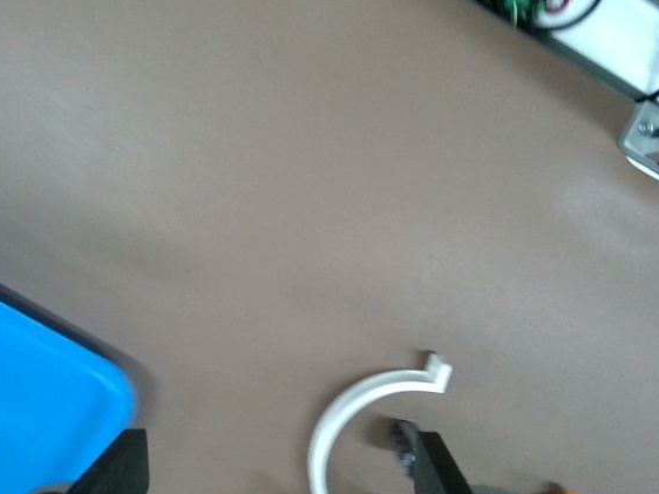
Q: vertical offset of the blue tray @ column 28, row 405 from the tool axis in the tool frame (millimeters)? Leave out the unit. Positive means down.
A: 51
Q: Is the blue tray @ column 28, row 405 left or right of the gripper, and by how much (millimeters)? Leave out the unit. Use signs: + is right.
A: -215
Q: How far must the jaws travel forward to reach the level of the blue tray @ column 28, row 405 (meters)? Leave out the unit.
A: 0.192
